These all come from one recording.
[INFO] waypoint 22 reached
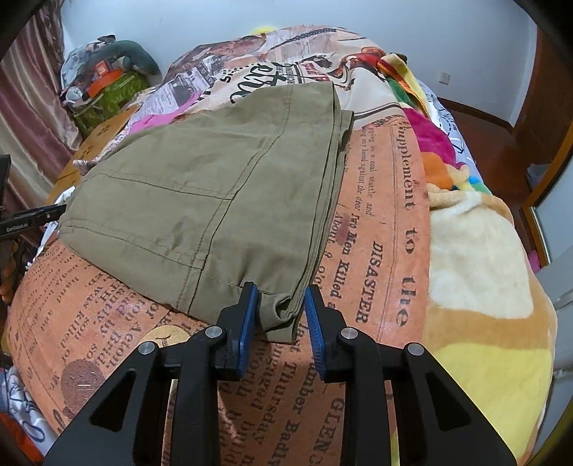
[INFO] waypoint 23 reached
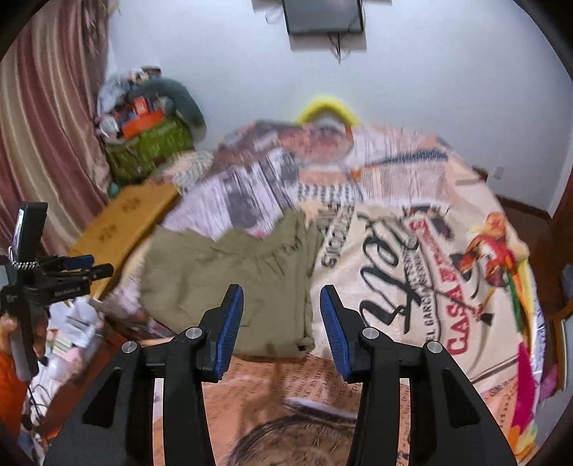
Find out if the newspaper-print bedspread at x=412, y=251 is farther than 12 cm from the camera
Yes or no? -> Yes.
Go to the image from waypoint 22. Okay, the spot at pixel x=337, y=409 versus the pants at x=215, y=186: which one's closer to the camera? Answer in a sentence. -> From the camera's viewpoint, the closer of the spot at pixel x=337, y=409 and the pants at x=215, y=186 is the spot at pixel x=337, y=409.
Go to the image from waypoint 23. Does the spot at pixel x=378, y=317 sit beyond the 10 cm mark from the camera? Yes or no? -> Yes.
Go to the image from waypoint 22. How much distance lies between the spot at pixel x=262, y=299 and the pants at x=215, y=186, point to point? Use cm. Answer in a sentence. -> The spot at pixel x=262, y=299 and the pants at x=215, y=186 are 10.3 cm apart.
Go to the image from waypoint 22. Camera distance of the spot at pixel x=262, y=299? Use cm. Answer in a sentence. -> The distance from the camera to the spot at pixel x=262, y=299 is 11.8 cm.
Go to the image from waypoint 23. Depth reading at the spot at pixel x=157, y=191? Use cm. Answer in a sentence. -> The spot at pixel x=157, y=191 is at a depth of 66.9 cm.
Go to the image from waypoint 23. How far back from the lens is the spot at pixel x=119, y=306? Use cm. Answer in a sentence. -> The camera is separated from the spot at pixel x=119, y=306 by 30.2 cm.
